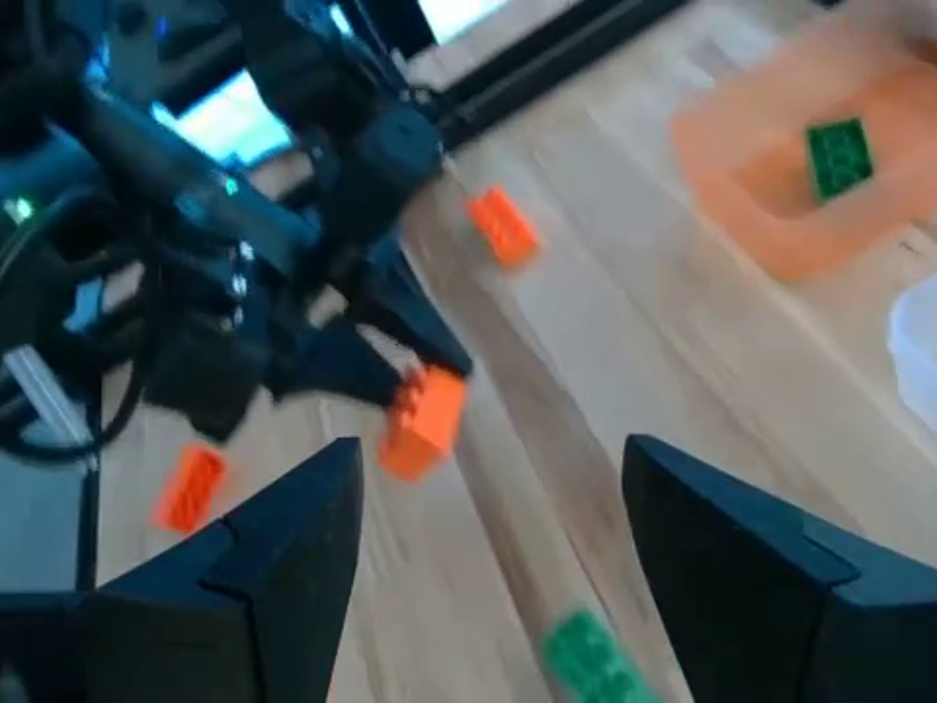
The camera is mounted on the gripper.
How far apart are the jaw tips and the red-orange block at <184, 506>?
17.0 inches
